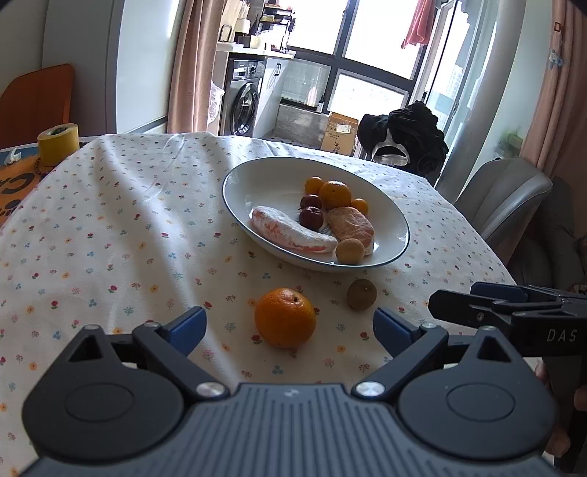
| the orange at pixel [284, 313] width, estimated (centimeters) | 4.0 |
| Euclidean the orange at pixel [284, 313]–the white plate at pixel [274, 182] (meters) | 0.204 |
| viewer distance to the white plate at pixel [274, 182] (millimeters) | 336 |
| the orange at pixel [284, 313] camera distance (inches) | 6.8 |
